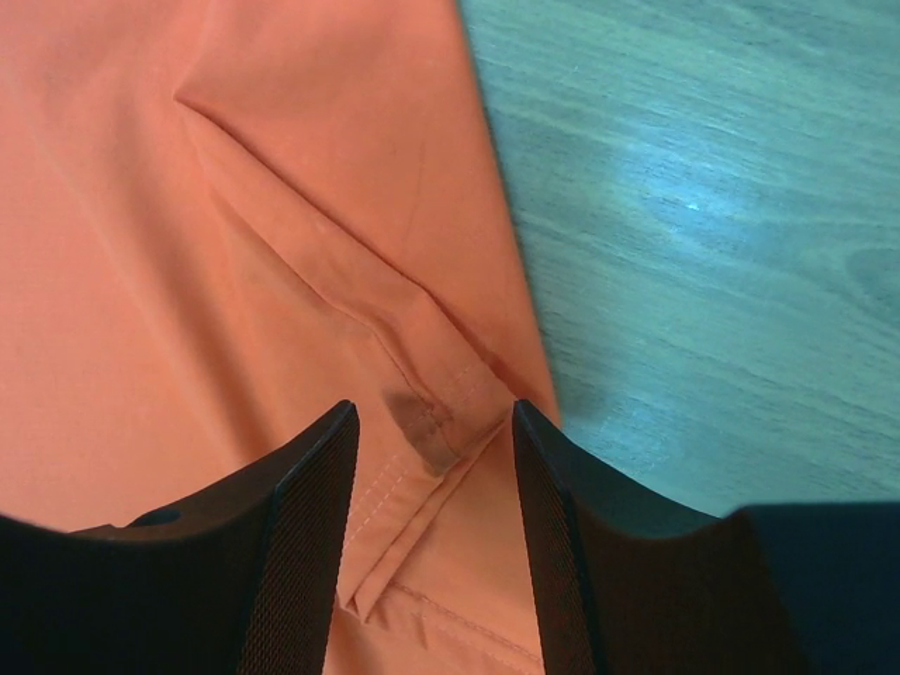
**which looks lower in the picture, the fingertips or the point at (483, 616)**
The point at (483, 616).

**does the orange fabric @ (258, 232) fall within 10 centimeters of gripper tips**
Yep.

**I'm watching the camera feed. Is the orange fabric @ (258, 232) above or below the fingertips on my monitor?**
Above.

